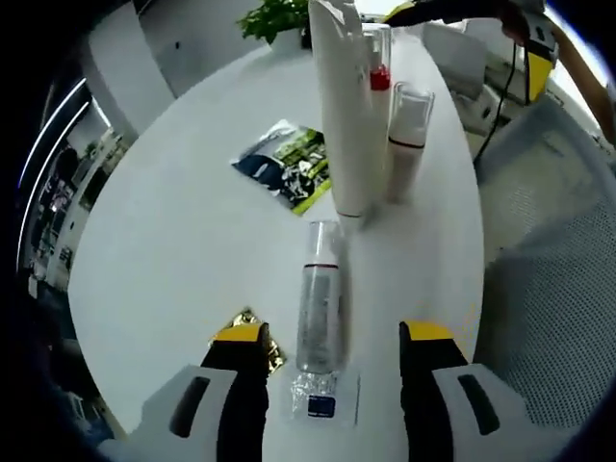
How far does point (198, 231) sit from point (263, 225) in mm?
95

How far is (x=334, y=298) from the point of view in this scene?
14.6 centimetres

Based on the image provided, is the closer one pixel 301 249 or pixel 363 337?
pixel 363 337

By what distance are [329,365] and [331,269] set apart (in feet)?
0.240

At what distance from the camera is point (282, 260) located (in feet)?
0.627

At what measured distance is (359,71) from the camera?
0.067 m

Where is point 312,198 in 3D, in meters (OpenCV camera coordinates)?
(-0.018, -0.042, 0.216)

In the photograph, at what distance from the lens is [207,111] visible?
0.403 metres

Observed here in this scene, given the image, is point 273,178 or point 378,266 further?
point 273,178

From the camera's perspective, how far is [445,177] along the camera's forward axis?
0.693 ft

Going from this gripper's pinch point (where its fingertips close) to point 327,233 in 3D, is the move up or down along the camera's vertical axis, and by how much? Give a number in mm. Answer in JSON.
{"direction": "up", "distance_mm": 54}

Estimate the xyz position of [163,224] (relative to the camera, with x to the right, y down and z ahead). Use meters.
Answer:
(-0.256, -0.020, 0.238)

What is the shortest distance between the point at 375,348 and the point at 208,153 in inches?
14.87

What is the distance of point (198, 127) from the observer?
1.184 feet

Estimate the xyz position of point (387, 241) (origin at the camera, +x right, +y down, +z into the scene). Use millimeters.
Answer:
(55, 3, 186)

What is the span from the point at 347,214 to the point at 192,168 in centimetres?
29.6

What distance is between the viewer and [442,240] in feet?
0.588

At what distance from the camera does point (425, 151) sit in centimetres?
23.3

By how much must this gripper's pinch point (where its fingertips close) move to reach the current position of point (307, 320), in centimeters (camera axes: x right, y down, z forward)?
(-1.3, 0.9, 1.4)

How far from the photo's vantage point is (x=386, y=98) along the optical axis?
11.1 centimetres

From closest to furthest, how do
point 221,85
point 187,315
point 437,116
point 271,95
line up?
point 187,315, point 437,116, point 271,95, point 221,85

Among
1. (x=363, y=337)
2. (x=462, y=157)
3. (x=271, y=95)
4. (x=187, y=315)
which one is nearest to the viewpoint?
(x=363, y=337)

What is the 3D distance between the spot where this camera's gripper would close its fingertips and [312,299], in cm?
2.2

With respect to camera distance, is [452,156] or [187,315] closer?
[187,315]

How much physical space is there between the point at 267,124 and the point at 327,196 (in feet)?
0.664

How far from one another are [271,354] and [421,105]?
8.73 inches

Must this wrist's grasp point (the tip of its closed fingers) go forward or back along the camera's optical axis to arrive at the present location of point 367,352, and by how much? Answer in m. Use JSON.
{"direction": "forward", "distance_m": 0.022}
